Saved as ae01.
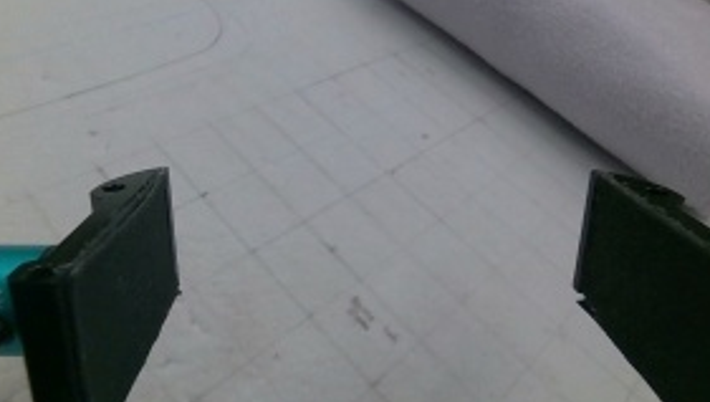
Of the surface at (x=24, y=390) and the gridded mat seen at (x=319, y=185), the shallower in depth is the surface at (x=24, y=390).
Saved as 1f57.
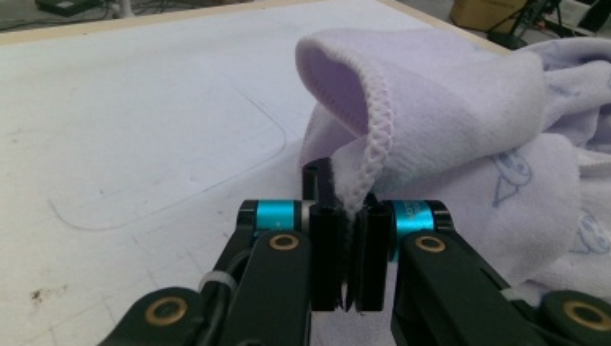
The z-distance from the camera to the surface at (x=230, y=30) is 36.0 cm.
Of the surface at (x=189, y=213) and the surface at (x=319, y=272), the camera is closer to the surface at (x=319, y=272).
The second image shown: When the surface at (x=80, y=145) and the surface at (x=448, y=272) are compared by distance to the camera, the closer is the surface at (x=448, y=272).
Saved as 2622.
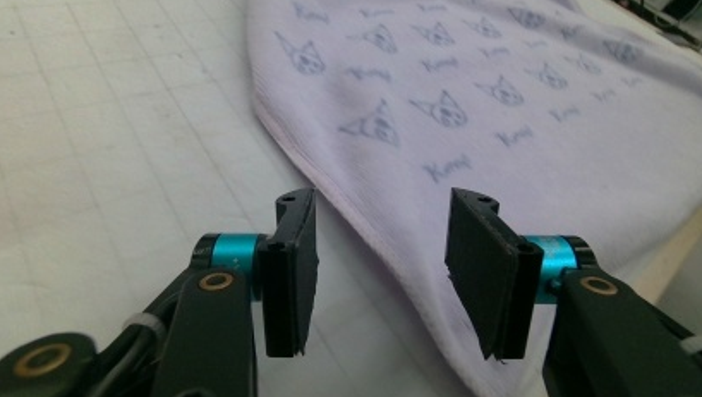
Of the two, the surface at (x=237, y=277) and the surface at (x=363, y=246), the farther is the surface at (x=363, y=246).
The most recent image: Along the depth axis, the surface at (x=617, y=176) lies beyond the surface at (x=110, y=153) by 7.8 cm.
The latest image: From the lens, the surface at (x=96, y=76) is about 15.0 cm away.
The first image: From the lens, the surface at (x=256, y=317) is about 13.9 cm away.
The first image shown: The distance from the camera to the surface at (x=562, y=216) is 20.2 cm.
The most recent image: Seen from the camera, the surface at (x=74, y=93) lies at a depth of 14.1 cm.
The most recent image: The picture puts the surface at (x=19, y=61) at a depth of 14.4 cm.
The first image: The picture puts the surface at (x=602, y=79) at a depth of 21.5 cm.
